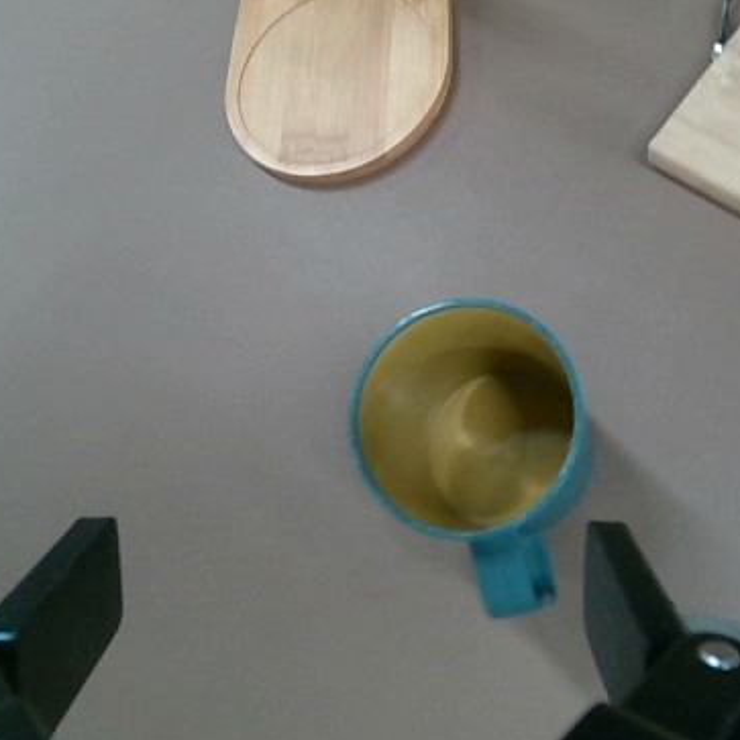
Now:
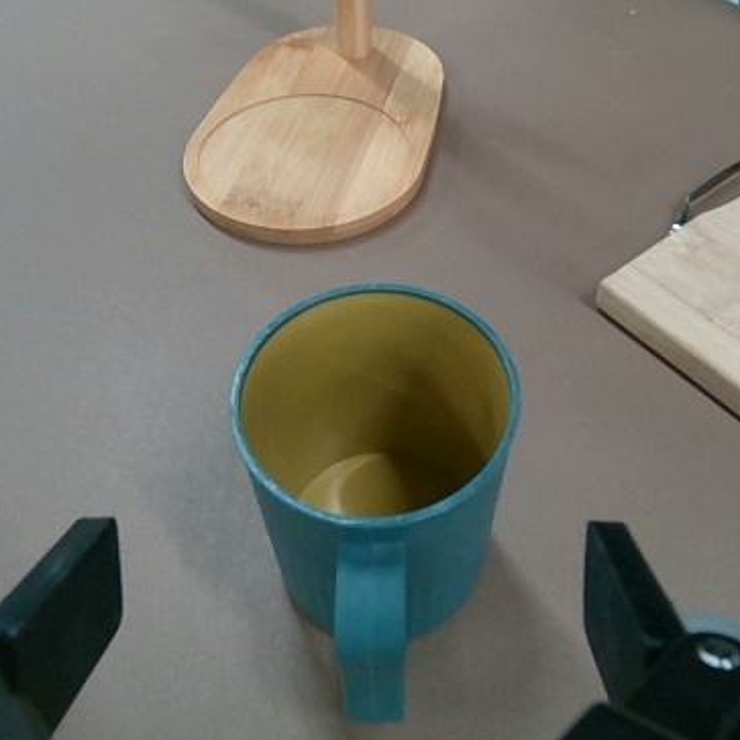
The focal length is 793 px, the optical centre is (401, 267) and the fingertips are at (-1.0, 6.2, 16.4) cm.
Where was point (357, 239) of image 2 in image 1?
[409, 154]
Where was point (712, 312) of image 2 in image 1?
out of view
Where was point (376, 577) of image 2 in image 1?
[502, 562]
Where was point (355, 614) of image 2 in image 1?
[491, 590]
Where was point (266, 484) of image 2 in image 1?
[398, 518]
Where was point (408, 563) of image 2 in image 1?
[525, 541]
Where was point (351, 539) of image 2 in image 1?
[474, 542]
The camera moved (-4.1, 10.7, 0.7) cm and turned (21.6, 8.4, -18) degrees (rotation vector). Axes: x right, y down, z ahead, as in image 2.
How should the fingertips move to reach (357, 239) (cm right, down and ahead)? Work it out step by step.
Match in image 1: (409, 154)
Lens distortion: small
Without the rotation = (409, 154) rotated by (-21.6, -8.4, 18) degrees = (279, 442)
Parallax in y = 442 - 239 = 203 px
Pixels from centre = 442 - 267 = 175 px
Depth = (focal length * move down - pixels from centre * move ahead) / parallax = (793 * 10.7 - 175 * 0.7) / 203 = (8485.1 - 122.5) / 203 = 8362.6 / 203 = 41.2 cm
Right of the camera = (x - centre x) * depth / focal length = (357 - 401) * 41.2 / 793 = -2.3 cm
Down from the camera = (y - centre y) * depth / focal length = (239 - 267) * 41.2 / 793 = -1.5 cm
From the fingertips = (right, down, depth) - fingertips = (-2.3, -1.5, 41.2) - (-1.0, 6.2, 16.4) = (-1.3, -7.7, 24.8) cm
Between the fingers? no
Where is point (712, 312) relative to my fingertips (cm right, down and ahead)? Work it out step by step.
Match in image 1: out of view, so can't triangulate
Depth ~ 35.4 cm
Right of the camera = (x - centre x) * depth / focal length = (712 - 401) * 35.4 / 793 = 13.9 cm
Down from the camera = (y - centre y) * depth / focal length = (312 - 267) * 35.4 / 793 = 2.0 cm
From the fingertips = (right, down, depth) - fingertips = (13.9, 2.0, 35.4) - (-1.0, 6.2, 16.4) = (14.9, -4.2, 19.0) cm
Between the fingers? no
